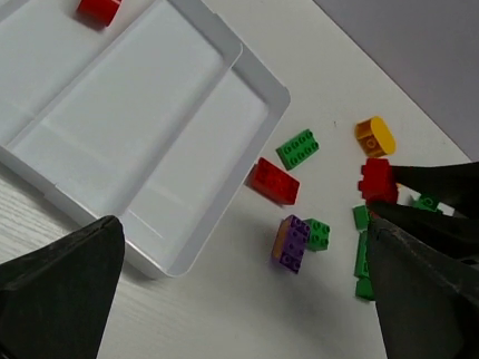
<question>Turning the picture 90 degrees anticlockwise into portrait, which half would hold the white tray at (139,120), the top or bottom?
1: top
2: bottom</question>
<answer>2</answer>
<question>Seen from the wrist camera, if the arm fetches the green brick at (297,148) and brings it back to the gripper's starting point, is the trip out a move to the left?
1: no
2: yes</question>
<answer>1</answer>
